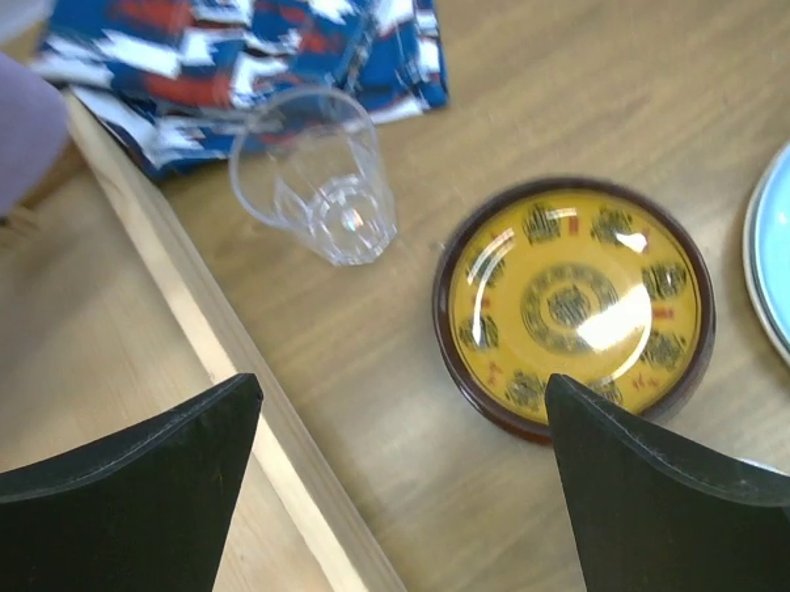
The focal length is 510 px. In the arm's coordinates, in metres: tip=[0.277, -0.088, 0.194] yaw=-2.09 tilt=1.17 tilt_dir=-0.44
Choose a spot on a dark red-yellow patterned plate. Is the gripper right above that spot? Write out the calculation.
Dark red-yellow patterned plate: pixel (571, 278)
Spot straight below the gripper: (464, 431)
Offset right in the picture ≈ 0.069 m
Offset up in the picture ≈ 0.085 m
Picture right, in the arm's axes = (cos(yaw), sin(yaw)) = (cos(-2.09), sin(-2.09)) = (-0.496, -0.868)
Picture up, in the arm's axes = (-sin(yaw), cos(yaw)) = (0.868, -0.496)
Move = offset right × picture right + offset up × picture up = 0.069 × (-0.496, -0.868) + 0.085 × (0.868, -0.496) = (0.040, -0.102) m
Goal = tip + move = (0.277, -0.088) + (0.040, -0.102) = (0.317, -0.190) m
Length of the move = √(0.040² + (-0.102)²) = 0.110 m
Lined up (within 0.02 m)? 0.110 ≥ 0.02, so no
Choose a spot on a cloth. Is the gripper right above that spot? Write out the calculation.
Cloth: pixel (173, 72)
Spot straight below the gripper: (464, 431)
Offset right in the picture ≈ -0.192 m
Offset up in the picture ≈ 0.247 m
Picture right, in the arm's axes = (cos(yaw), sin(yaw)) = (cos(-2.09), sin(-2.09)) = (-0.496, -0.868)
Picture up, in the arm's axes = (-sin(yaw), cos(yaw)) = (0.868, -0.496)
Move = offset right × picture right + offset up × picture up = -0.192 × (-0.496, -0.868) + 0.247 × (0.868, -0.496) = (0.310, 0.044) m
Goal = tip + move = (0.277, -0.088) + (0.310, 0.044) = (0.587, -0.044) m
Length of the move = √(0.310² + 0.044²) = 0.313 m
Lined up (within 0.02 m)? 0.313 ≥ 0.02, so no
